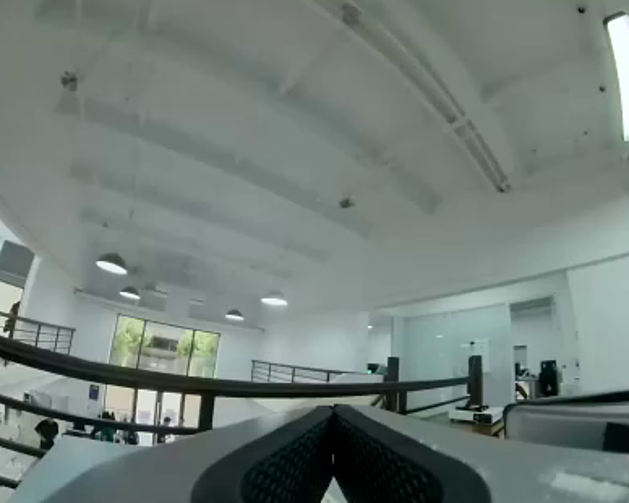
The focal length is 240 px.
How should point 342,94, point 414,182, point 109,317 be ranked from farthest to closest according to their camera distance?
point 109,317 → point 414,182 → point 342,94

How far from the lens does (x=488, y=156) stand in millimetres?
2524

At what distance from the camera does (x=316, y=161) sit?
3.53 metres

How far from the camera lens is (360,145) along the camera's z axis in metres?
3.11

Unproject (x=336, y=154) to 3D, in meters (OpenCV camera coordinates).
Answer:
(0.293, -1.367, 3.361)

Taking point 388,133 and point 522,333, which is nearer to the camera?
point 388,133

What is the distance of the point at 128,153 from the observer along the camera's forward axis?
11.236 feet

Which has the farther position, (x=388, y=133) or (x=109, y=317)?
(x=109, y=317)

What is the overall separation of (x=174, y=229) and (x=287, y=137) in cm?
353.6

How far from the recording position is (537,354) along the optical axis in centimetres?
447.7

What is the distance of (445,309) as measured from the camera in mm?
4796

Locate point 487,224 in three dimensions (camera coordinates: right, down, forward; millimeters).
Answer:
(2467, -439, 3046)

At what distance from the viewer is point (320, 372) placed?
17.185 feet

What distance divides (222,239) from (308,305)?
2.54 metres

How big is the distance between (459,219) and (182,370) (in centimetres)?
770.2

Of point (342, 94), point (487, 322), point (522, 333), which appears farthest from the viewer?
point (522, 333)

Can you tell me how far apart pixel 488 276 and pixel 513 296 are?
1.83 meters

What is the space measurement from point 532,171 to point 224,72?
408.7cm

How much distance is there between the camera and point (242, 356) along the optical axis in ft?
21.24

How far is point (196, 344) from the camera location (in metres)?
6.40

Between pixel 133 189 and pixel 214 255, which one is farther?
pixel 214 255

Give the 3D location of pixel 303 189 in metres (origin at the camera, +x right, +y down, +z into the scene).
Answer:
(-0.185, -1.064, 4.138)

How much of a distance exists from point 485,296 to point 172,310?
25.102 ft
